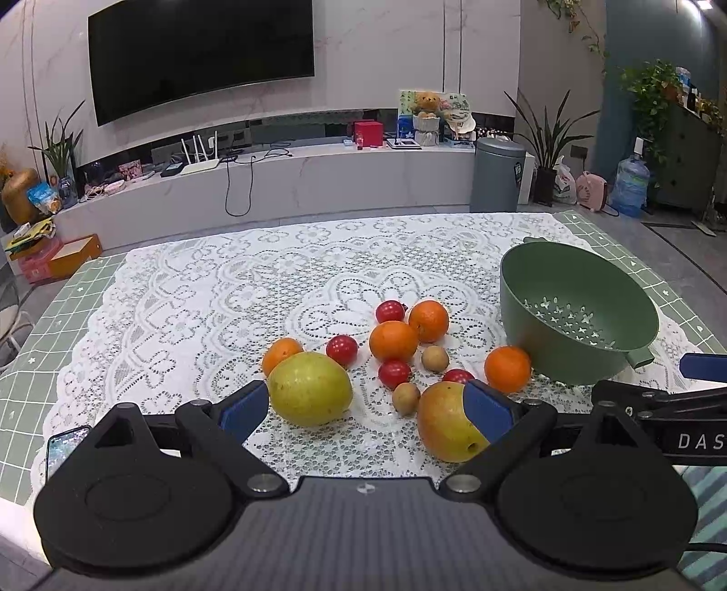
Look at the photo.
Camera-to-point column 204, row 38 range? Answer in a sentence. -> By my estimate, point column 204, row 38 is 3.6 feet from the camera.
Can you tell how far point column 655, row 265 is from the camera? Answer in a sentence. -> Point column 655, row 265 appears at a camera distance of 4.3 feet.
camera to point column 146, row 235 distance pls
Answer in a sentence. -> From the lens, point column 146, row 235 is about 4.9 feet away.
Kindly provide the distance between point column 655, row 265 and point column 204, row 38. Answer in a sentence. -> The Euclidean distance from point column 655, row 265 to point column 204, row 38 measures 8.4 feet.
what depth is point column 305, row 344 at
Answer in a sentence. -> Point column 305, row 344 is at a depth of 1.2 feet.
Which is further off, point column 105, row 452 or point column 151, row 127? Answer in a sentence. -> Of point column 105, row 452 and point column 151, row 127, the one farther from the camera is point column 151, row 127.
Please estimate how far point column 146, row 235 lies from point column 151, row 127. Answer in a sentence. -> The actual distance between point column 146, row 235 and point column 151, row 127 is close to 2.0 feet.
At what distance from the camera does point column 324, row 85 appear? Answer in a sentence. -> Point column 324, row 85 lies at roughly 4.8 feet from the camera.
